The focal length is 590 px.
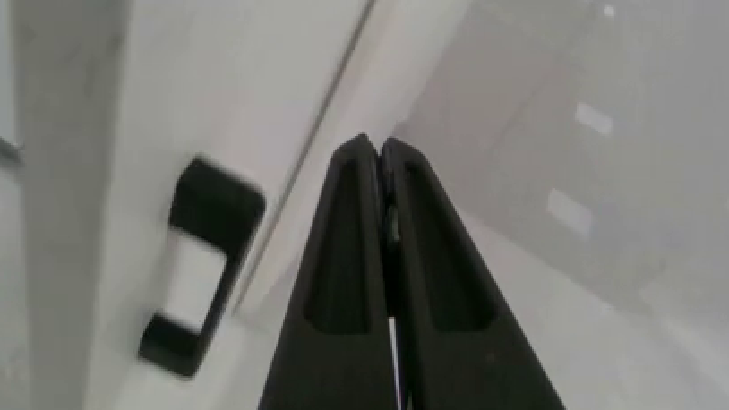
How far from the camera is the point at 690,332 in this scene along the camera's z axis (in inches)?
46.37

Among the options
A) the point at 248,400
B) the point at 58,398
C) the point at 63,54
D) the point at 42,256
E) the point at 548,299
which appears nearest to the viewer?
the point at 63,54

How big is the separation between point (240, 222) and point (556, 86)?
996 millimetres

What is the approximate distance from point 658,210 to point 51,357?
45.23 inches

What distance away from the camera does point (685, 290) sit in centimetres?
125.1

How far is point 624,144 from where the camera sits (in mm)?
1064

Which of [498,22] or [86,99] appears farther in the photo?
[498,22]

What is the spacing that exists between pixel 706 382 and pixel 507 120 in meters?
0.605

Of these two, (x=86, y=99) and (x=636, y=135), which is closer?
(x=86, y=99)

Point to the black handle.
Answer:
(197, 271)

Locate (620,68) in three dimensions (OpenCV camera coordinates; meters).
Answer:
(0.435, -0.231, 0.990)

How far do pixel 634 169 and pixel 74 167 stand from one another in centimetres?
112.6

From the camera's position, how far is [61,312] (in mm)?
139

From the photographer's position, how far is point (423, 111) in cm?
119.8

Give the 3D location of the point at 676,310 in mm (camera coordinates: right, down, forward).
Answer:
(627, 213, 1204)

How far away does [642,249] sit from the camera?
1.173 metres

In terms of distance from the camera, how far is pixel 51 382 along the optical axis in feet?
0.539

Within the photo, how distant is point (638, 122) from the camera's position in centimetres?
103.2
